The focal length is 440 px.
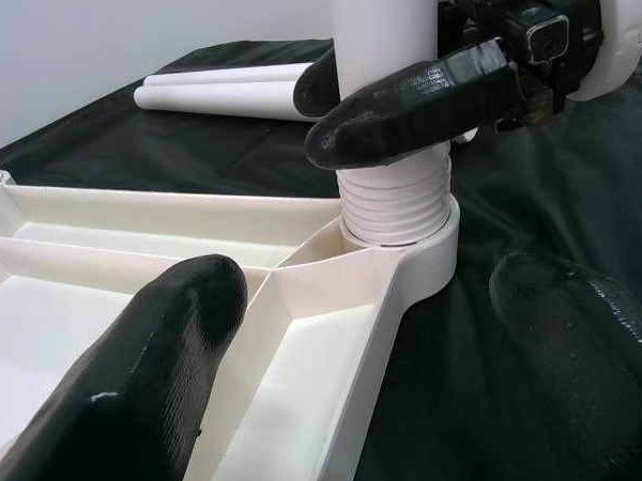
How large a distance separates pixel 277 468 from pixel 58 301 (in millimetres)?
167

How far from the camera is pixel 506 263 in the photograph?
95 mm

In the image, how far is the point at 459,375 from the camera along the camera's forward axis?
164mm

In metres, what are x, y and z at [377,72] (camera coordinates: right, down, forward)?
(0.017, -0.052, 0.136)

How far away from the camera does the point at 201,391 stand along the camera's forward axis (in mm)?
77

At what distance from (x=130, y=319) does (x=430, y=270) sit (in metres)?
0.136

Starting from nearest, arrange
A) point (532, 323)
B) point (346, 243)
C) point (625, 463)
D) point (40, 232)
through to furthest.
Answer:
point (625, 463)
point (532, 323)
point (346, 243)
point (40, 232)

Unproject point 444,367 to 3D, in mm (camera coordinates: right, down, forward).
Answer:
(48, 49, 169)

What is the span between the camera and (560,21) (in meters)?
0.114

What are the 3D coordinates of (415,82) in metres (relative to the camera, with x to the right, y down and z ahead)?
(0.026, -0.044, 0.121)

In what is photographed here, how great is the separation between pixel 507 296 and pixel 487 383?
8.1cm

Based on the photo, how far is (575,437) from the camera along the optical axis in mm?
71

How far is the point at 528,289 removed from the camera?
84 mm

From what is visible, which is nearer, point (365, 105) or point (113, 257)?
point (365, 105)

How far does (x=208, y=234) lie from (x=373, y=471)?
154 mm

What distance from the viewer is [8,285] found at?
0.873 ft

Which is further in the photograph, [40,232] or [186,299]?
[40,232]

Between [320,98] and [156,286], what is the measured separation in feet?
0.485

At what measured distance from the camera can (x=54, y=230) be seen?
0.299 meters

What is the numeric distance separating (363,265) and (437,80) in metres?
0.078

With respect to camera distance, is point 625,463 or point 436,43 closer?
point 625,463

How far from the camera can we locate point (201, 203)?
23.3cm

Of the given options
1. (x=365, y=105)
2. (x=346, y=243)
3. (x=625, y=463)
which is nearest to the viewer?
(x=625, y=463)
